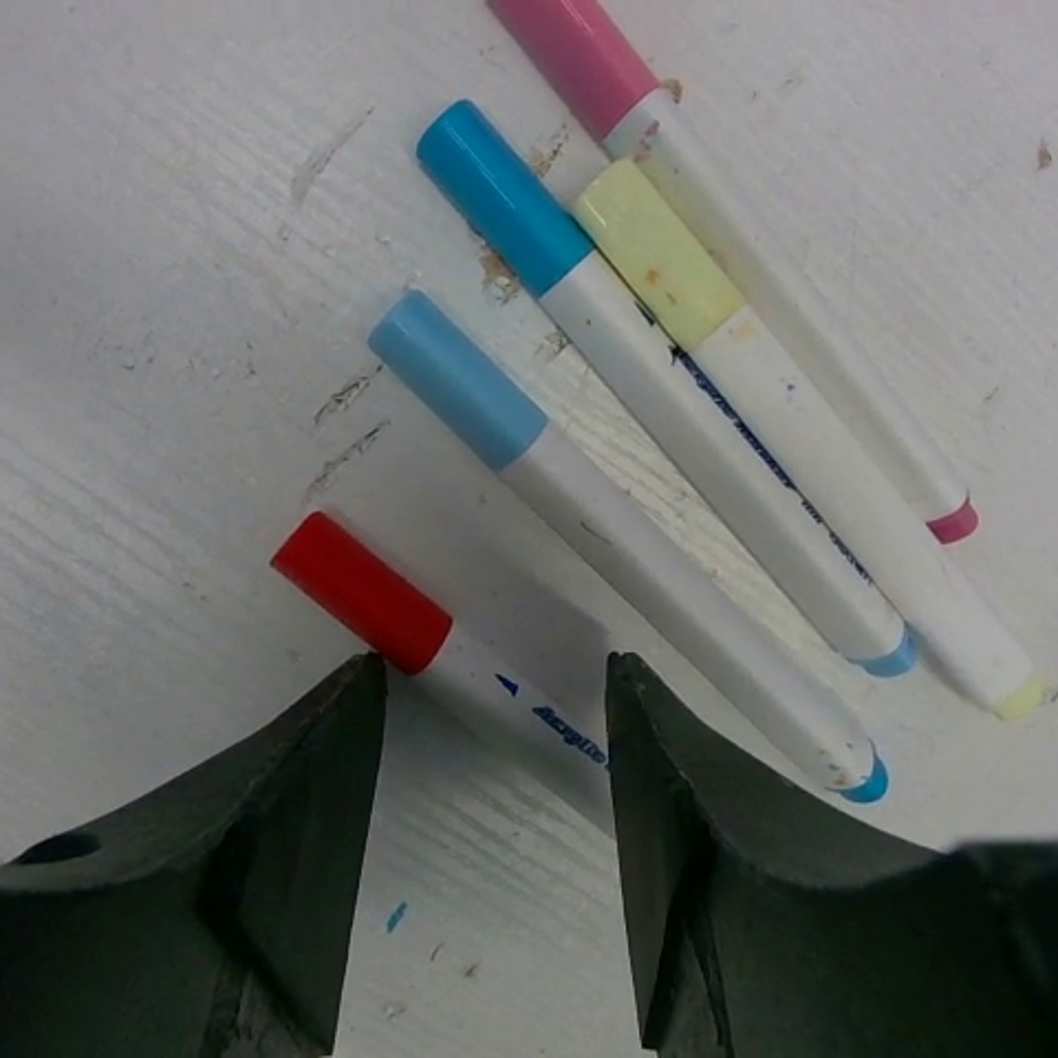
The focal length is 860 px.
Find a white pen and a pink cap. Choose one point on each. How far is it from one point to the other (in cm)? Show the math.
White pen: at (490, 186), depth ≈ 13.3 cm
Pink cap: at (569, 38), depth ≈ 13.2 cm
Difference across the image ≈ 2.6 cm
Depth difference = 13.3 − 13.2 = 0.1 cm
Total distance = √(difference across the image² + depth difference²) = √(2.6² + 0.1²) = 2.6 cm
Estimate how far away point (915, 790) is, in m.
0.170
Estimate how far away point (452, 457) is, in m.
0.147
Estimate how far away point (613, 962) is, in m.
0.167
